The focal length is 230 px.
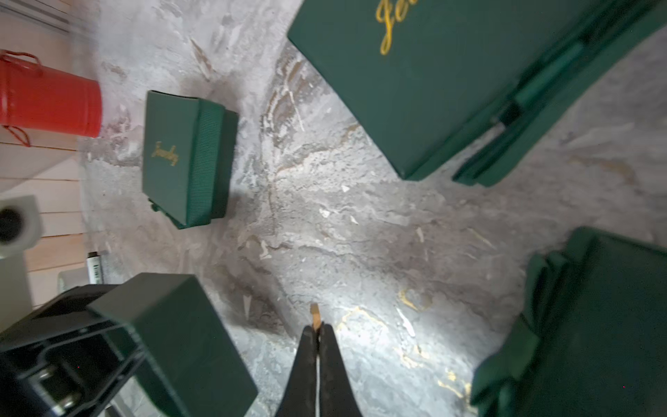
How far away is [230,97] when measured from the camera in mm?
190

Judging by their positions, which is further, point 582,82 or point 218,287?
point 218,287

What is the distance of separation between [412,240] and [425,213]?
0.014 meters

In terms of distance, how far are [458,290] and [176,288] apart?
0.134 metres

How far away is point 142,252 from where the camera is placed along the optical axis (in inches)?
12.28

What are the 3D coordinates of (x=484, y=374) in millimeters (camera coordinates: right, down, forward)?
(65, 62, 91)

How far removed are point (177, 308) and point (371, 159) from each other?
11.9 centimetres

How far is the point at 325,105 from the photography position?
13.9 centimetres

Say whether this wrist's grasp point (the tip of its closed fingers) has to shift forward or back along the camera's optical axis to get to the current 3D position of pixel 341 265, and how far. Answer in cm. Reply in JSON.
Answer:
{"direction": "forward", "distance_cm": 4.2}

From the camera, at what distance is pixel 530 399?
74mm

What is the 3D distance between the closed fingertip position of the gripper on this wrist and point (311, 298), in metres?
0.057

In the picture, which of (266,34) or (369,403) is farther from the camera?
(266,34)

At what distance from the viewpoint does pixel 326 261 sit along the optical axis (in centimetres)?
14.3

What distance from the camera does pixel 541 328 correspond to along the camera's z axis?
0.075 m

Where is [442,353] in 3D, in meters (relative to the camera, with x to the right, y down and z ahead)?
(0.057, 0.064, 0.108)

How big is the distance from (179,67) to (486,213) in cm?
28.6

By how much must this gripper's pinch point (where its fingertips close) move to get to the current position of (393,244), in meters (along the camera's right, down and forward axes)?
(0.037, -0.032, 0.024)

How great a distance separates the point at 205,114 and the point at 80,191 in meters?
0.557

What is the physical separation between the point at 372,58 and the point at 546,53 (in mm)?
48

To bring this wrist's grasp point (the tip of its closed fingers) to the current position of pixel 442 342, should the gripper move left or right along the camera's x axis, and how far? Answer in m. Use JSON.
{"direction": "right", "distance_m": 0.056}

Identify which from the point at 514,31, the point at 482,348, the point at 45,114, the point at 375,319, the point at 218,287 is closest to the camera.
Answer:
the point at 514,31

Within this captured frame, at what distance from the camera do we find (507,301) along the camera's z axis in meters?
0.094

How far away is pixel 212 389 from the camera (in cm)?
11.7

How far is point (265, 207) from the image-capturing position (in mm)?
173

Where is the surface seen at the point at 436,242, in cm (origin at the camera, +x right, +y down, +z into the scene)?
(5.4, 1.6, 10.8)

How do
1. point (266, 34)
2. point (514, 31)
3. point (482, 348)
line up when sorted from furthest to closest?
point (266, 34) > point (482, 348) > point (514, 31)
